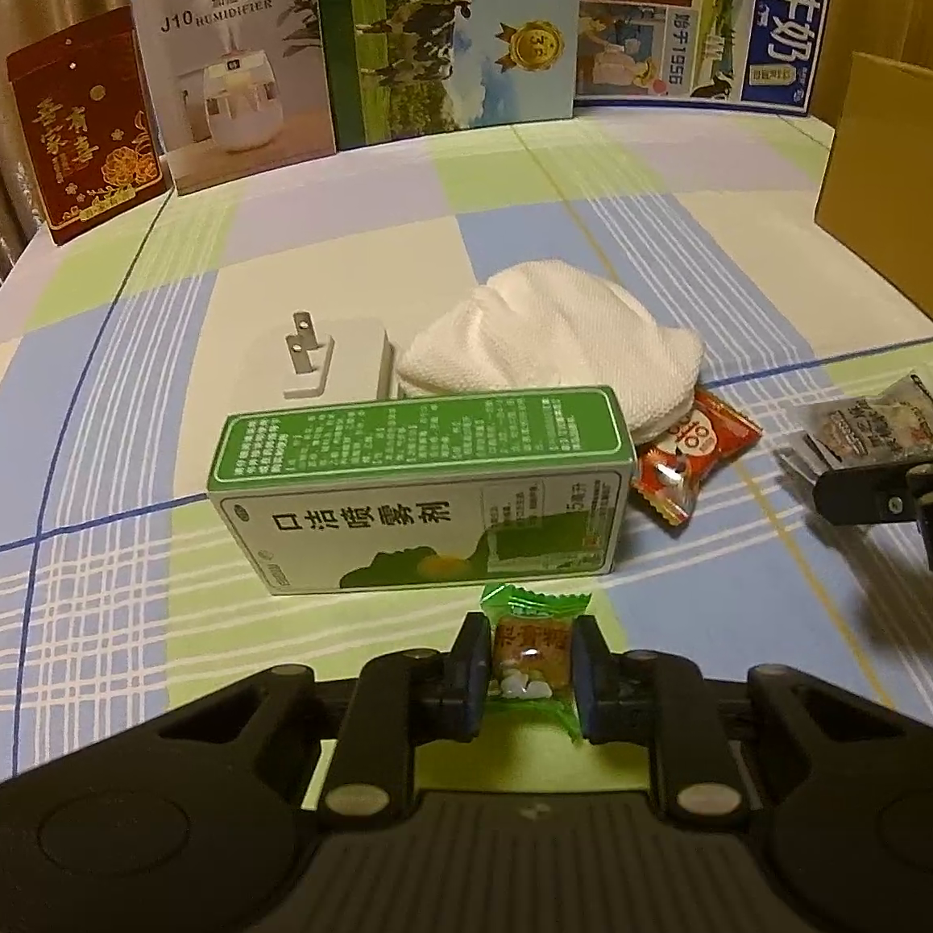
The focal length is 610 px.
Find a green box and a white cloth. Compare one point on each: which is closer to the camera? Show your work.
Green box: pixel (479, 485), depth: about 15.3 cm
White cloth: pixel (542, 325), depth: about 20.1 cm
Compare the depths: 15.3 < 20.1
Closer to the camera: green box
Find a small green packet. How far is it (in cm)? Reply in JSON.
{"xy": [529, 624], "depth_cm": 13.5}
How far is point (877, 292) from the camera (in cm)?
30.5
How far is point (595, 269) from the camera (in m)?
0.30
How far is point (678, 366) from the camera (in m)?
0.21
